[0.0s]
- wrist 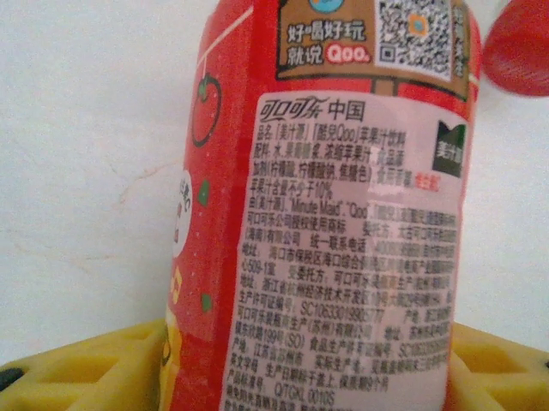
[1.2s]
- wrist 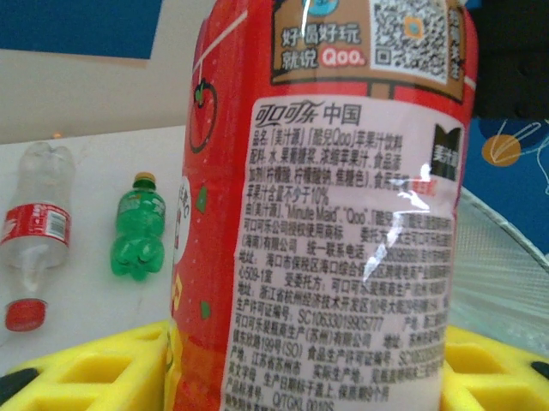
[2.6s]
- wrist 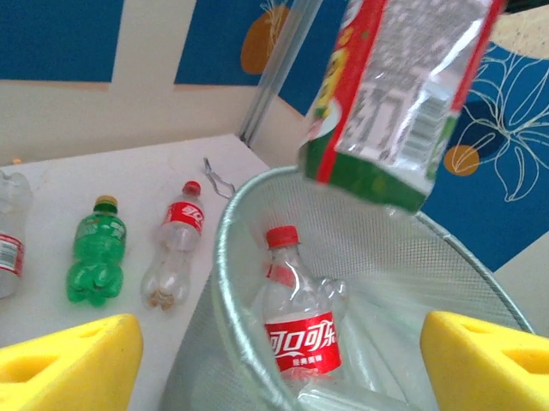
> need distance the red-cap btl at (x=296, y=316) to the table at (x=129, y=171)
18.0 inches
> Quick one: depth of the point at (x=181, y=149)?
28.7 inches
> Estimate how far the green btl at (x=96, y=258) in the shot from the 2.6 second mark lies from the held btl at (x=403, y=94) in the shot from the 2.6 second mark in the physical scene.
15.4 inches
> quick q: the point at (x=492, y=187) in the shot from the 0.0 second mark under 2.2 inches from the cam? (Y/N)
N
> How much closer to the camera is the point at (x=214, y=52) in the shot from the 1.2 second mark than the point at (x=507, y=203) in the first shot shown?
2.9 inches
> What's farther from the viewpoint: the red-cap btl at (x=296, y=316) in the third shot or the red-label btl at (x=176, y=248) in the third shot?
the red-label btl
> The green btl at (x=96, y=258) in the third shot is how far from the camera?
15.6 inches
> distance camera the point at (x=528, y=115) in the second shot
4.8 inches
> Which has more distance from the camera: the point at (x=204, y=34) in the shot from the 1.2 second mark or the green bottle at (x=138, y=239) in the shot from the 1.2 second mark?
the green bottle at (x=138, y=239) in the shot from the 1.2 second mark
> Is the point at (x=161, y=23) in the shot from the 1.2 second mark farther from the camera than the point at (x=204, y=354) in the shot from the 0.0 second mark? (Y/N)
Y
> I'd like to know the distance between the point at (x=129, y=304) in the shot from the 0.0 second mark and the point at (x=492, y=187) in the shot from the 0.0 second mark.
5.7 inches
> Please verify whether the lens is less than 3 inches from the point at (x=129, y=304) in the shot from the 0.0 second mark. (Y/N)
N
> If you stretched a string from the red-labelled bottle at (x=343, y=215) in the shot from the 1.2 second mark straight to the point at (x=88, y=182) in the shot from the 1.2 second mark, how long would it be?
20.5 inches
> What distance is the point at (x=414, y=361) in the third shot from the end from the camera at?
2.1 inches
